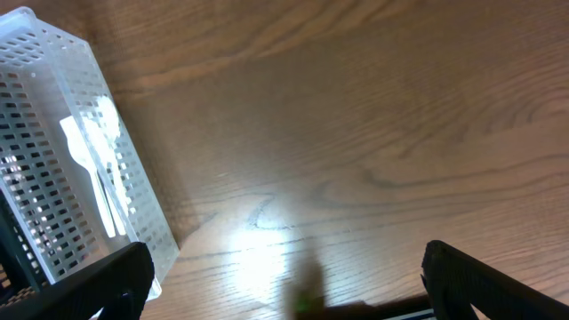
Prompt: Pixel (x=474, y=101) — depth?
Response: Pixel (x=474, y=101) sits about 36.2 centimetres away.

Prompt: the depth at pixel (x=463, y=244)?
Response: It's roughly 39.3 centimetres from the lens.

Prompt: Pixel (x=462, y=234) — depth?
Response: Roughly 39.1 centimetres.

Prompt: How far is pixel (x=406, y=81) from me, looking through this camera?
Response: Estimated at 36.3 centimetres.

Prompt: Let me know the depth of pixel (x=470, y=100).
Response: Depth: 36.2 centimetres.

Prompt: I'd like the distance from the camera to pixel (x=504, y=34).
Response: 34.7 centimetres.

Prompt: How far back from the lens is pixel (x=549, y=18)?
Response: Pixel (x=549, y=18) sits about 34.1 centimetres away.

